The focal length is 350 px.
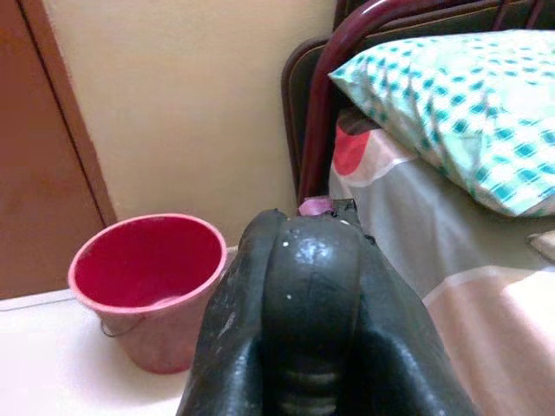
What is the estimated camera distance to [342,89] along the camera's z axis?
626 millimetres

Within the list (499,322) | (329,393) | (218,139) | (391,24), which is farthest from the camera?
(218,139)

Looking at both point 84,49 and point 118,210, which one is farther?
point 118,210

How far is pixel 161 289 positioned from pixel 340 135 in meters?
0.577

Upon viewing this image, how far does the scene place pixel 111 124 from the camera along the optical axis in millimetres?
730

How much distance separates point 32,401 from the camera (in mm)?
738

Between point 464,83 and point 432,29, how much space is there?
25.8 centimetres

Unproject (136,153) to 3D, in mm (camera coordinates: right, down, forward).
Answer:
(-313, -108, 778)

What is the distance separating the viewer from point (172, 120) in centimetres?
75.2

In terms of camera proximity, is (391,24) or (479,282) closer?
(479,282)

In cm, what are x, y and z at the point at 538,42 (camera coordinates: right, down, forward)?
(38.3, -23.5, 52.1)

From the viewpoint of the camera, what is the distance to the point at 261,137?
2.694ft

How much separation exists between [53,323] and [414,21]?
103.1 cm

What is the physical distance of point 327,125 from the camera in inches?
27.10

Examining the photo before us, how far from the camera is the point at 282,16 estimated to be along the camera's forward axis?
0.679m

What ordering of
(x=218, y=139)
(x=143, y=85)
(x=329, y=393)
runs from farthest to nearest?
1. (x=218, y=139)
2. (x=143, y=85)
3. (x=329, y=393)

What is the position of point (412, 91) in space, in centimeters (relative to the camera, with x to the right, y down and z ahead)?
(18.0, -14.9, 47.3)

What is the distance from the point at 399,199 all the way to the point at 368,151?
0.363ft

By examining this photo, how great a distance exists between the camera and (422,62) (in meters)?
0.490

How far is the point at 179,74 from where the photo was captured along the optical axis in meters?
0.700

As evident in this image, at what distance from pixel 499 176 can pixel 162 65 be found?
23.93 inches

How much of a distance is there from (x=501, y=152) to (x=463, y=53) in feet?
0.691

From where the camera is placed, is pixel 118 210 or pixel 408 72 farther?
pixel 118 210
